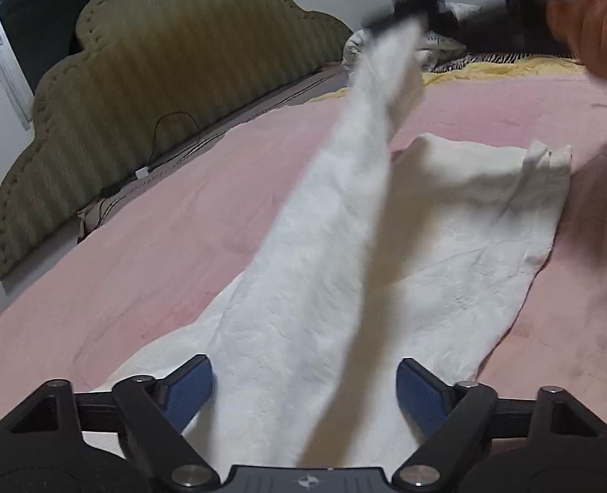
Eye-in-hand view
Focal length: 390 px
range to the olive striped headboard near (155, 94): 140.6 centimetres
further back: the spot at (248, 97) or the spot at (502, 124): The spot at (248, 97)
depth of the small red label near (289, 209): No small red label in this image
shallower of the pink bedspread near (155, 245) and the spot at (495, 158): The spot at (495, 158)
